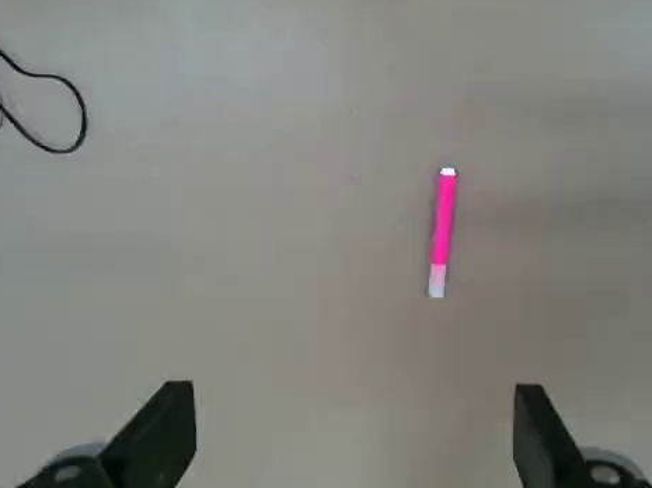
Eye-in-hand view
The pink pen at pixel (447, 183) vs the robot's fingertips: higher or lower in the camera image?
higher
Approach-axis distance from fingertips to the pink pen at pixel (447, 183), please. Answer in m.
0.380 m
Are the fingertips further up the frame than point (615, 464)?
yes
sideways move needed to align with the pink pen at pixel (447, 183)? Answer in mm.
right 61 mm
